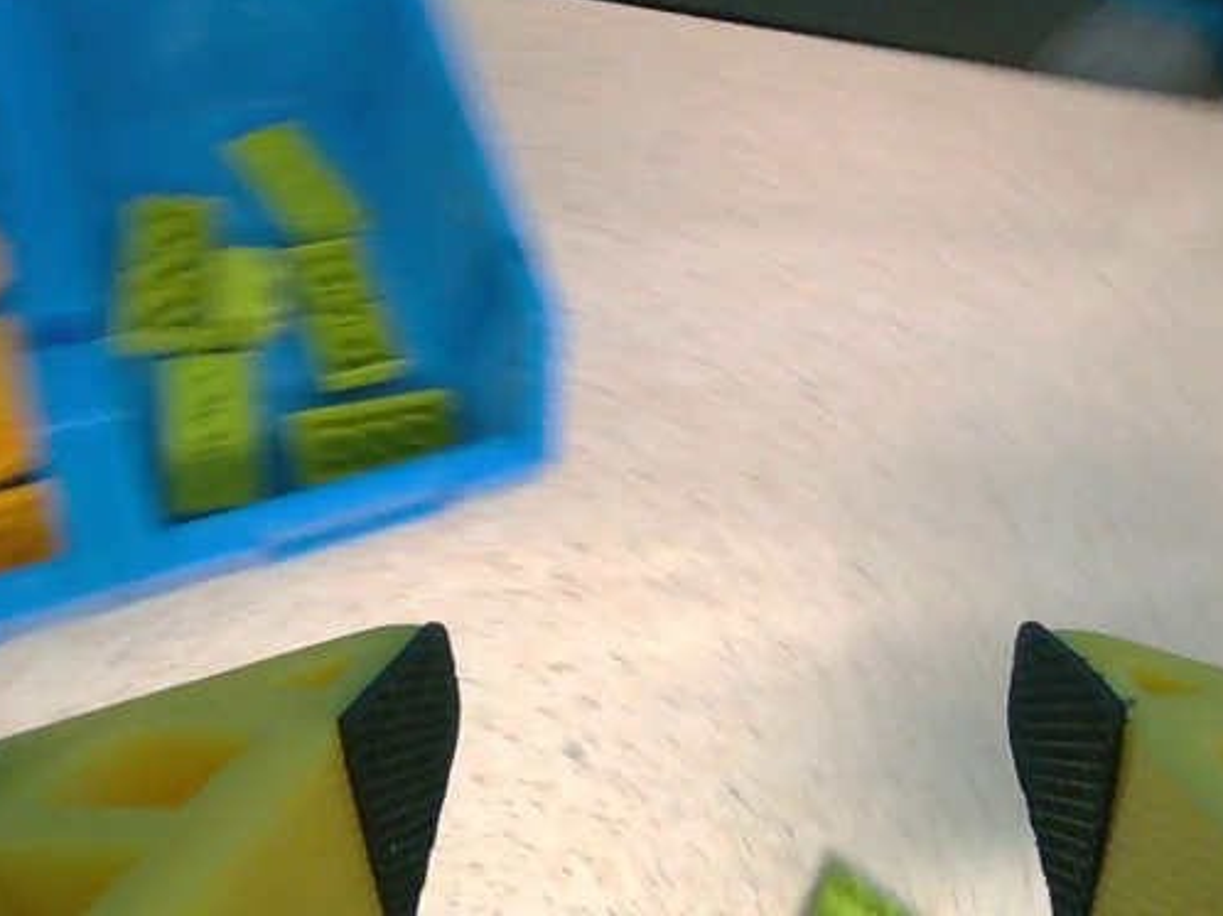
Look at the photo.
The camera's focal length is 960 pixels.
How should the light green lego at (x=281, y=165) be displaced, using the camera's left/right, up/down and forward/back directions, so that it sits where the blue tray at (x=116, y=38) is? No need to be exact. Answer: left 4 cm, up 4 cm, back 5 cm
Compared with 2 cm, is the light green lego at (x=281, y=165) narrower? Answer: no
